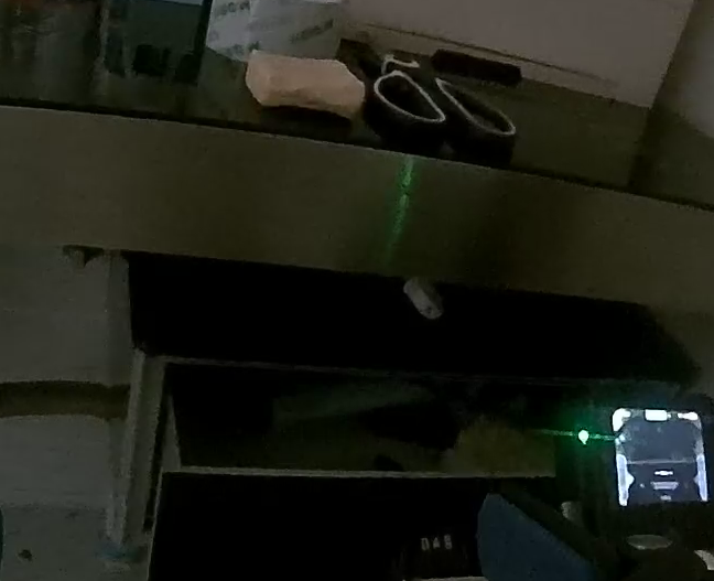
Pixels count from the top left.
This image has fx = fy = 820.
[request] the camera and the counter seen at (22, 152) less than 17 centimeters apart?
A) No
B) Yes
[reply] A) No
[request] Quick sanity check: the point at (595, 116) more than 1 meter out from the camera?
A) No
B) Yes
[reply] A) No
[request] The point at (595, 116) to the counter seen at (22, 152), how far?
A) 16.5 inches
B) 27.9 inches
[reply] A) 16.5 inches
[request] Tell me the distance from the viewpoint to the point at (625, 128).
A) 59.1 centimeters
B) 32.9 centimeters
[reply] A) 59.1 centimeters
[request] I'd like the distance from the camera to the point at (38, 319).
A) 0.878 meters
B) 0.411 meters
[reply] A) 0.878 meters
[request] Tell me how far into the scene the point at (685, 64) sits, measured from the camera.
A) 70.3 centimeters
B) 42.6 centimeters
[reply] A) 70.3 centimeters
